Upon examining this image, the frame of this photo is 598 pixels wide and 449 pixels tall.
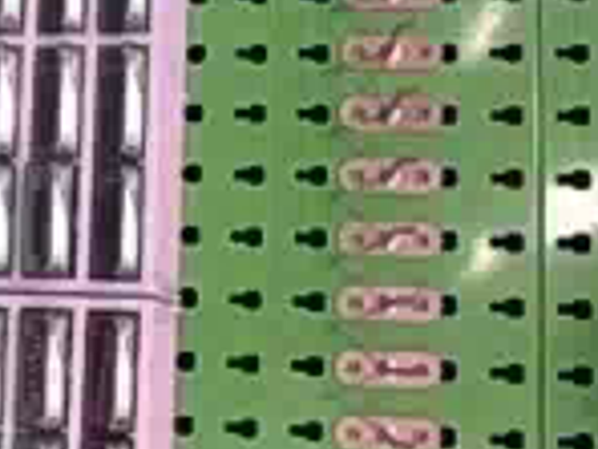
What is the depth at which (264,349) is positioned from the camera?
26.71 inches

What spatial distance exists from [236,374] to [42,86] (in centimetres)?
26.5

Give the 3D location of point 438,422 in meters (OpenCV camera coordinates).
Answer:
(0.102, 0.149, 0.676)

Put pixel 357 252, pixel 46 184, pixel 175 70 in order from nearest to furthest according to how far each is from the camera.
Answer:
pixel 46 184, pixel 175 70, pixel 357 252

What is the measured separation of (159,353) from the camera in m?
0.59

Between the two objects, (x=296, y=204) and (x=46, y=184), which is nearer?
(x=46, y=184)

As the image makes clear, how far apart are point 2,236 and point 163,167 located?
12.2cm

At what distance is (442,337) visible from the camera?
68.5cm

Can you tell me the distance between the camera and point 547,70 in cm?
71.4

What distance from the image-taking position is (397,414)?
675 millimetres

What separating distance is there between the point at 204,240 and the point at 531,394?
0.27 metres

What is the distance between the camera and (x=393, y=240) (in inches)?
27.27

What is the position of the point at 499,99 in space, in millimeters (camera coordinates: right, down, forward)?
(150, -96, 710)

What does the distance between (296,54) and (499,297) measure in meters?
0.24

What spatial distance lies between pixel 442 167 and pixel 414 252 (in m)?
0.07

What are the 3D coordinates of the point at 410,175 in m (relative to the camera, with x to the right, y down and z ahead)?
(0.082, -0.037, 0.699)

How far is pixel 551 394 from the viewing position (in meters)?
0.68

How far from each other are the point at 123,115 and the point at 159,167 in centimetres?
4.6

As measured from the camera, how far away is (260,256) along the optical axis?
68.8 centimetres

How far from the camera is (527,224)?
698 mm

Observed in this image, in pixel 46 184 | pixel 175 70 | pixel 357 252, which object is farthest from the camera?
pixel 357 252
